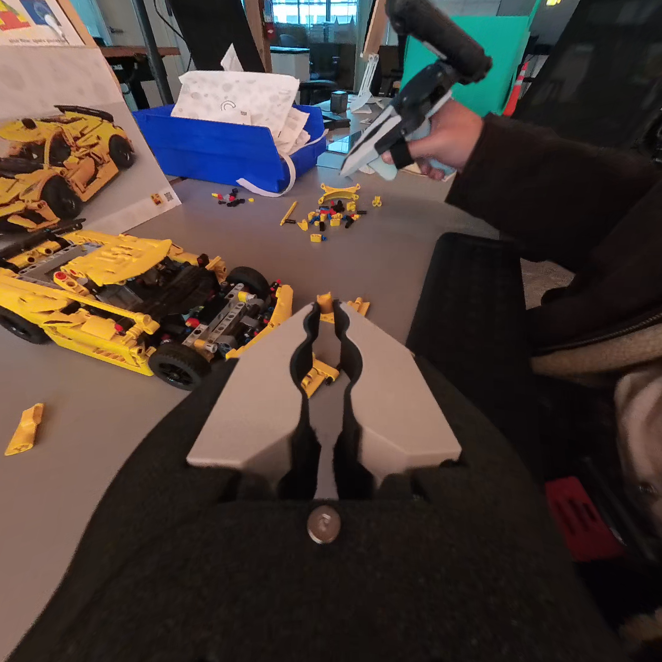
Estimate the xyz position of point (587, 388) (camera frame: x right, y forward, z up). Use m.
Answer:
(0.232, 0.251, -0.052)

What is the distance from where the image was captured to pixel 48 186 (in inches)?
12.69

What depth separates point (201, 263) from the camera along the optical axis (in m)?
0.27

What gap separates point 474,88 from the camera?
100.2 centimetres

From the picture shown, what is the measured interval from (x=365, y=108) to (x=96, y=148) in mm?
1136

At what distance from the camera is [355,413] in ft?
0.25

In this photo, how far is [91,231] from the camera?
29.1cm

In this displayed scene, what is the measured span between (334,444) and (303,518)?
151 millimetres

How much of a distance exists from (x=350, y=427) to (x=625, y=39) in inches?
52.58

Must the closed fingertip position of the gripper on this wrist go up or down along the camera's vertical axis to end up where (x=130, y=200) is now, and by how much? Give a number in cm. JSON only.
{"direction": "up", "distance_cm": 17.5}

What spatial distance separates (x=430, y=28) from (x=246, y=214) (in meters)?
0.31

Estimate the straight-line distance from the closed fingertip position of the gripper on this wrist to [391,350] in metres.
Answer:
0.06

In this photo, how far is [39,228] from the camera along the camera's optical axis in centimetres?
31.8

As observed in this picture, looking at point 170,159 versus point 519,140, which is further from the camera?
point 170,159

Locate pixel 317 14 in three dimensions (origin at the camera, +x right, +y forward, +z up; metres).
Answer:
(-0.237, 4.722, 5.385)

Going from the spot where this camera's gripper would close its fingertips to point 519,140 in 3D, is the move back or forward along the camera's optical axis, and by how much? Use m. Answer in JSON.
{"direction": "forward", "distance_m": 0.149}

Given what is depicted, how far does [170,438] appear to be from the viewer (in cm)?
6.9

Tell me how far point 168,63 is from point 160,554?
4.81 metres

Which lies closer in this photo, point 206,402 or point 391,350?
point 206,402

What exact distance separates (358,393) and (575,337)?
0.858 ft

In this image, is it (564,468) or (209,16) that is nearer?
(564,468)

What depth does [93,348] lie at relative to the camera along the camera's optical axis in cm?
23.2

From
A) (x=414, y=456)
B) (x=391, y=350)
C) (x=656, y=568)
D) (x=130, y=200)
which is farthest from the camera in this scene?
(x=130, y=200)

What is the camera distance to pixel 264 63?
3.42m

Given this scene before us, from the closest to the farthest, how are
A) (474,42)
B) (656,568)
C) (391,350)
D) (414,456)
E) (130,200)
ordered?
(414,456)
(391,350)
(656,568)
(474,42)
(130,200)

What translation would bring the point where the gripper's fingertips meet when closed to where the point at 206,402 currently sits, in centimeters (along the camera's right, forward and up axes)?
(-3.5, -7.4, -3.5)

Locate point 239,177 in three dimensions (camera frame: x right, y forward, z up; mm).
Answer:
(-169, 512, 284)
